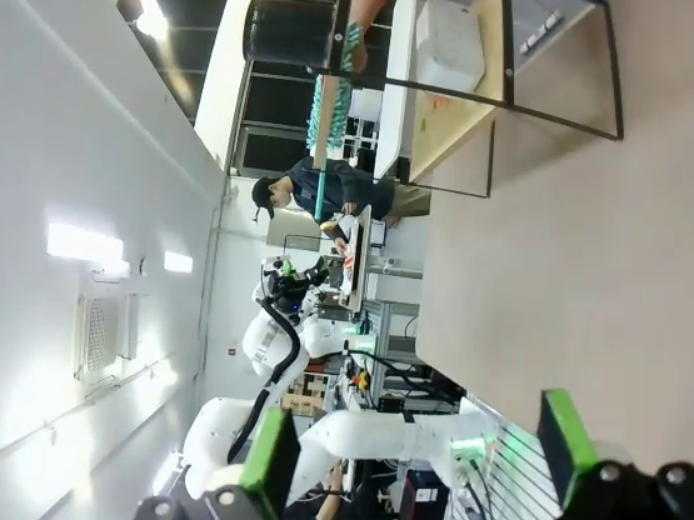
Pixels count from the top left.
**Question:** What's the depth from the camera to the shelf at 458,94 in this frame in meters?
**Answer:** approximately 0.42 meters

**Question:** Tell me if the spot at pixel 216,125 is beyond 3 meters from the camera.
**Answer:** yes

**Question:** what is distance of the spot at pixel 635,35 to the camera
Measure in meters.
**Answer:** approximately 0.41 meters

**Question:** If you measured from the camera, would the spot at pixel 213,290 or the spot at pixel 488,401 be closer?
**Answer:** the spot at pixel 488,401

